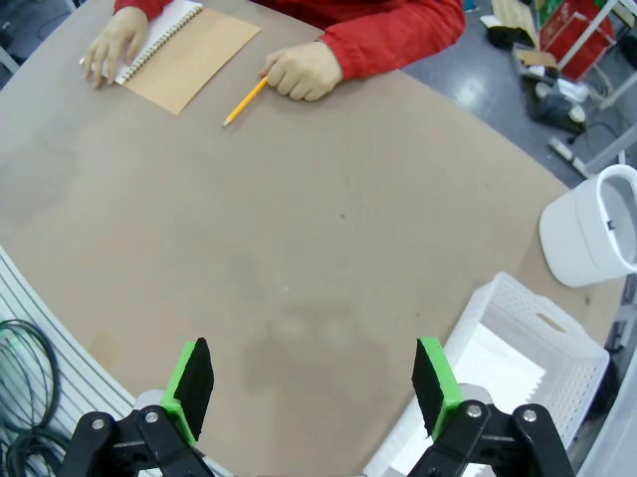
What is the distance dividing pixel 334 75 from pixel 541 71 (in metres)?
1.689

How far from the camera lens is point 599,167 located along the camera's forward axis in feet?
4.468

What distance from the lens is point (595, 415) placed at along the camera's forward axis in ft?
3.856

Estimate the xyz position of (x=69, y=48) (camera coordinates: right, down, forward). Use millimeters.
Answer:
(-494, -392, 515)

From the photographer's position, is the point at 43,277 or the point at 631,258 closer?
the point at 631,258

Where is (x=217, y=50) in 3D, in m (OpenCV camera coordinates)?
(-0.161, -0.313, 0.504)

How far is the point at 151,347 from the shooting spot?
405 millimetres

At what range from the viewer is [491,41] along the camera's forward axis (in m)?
1.623

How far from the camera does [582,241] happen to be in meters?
0.355

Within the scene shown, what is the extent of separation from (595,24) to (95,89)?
2.105 meters

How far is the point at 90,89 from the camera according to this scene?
489mm

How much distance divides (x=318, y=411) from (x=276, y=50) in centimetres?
51.8

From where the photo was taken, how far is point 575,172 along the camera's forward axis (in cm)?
145.6

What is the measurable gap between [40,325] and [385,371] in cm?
62.9

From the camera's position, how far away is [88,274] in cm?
42.2

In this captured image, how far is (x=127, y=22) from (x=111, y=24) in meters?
0.031

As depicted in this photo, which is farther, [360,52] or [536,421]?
[360,52]

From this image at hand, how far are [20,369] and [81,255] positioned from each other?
36.2 centimetres

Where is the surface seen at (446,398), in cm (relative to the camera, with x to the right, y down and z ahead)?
(3.7, 4.5, 9.5)

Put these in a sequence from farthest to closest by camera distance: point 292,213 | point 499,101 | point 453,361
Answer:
point 499,101 > point 292,213 > point 453,361

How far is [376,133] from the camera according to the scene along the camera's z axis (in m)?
0.477

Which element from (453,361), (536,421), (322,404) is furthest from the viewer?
(322,404)
